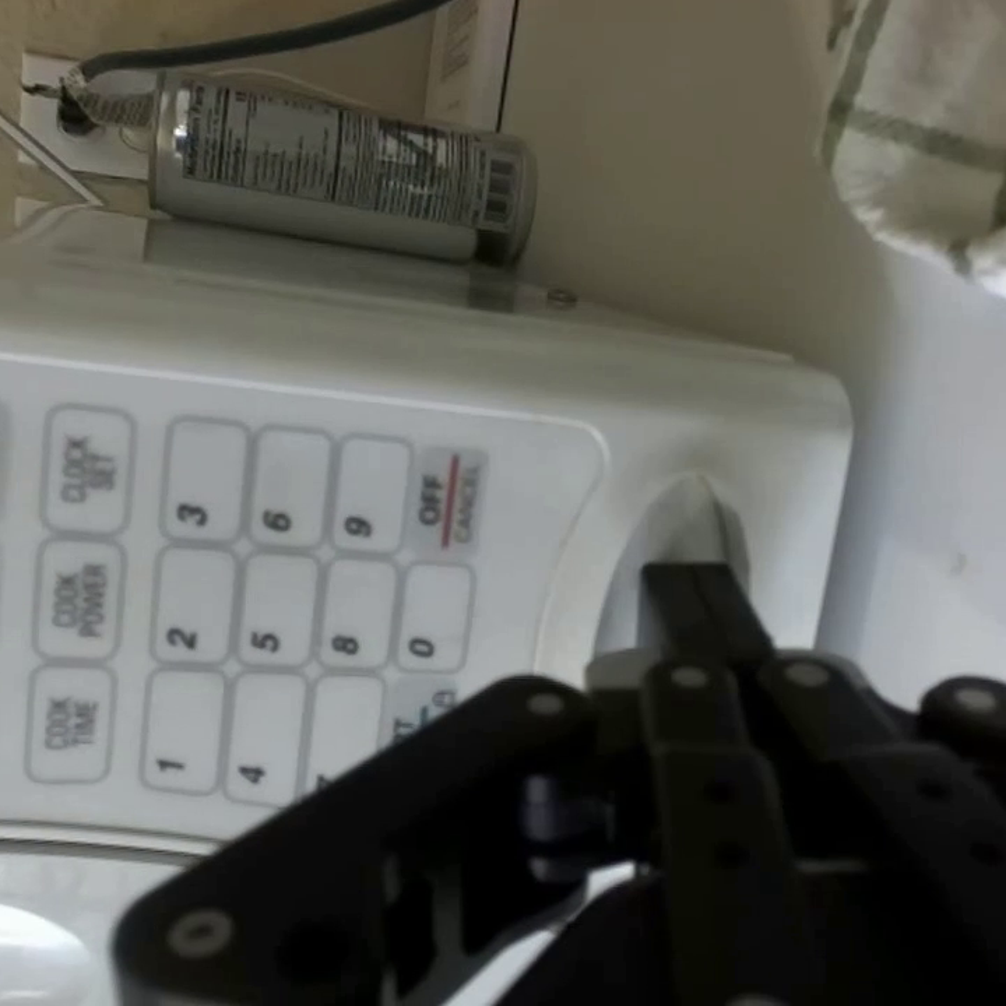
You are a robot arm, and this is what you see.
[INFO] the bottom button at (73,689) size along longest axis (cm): 1.8
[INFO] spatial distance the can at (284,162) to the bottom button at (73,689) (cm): 33.9
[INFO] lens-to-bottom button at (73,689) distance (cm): 15.2
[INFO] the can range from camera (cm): 44.0
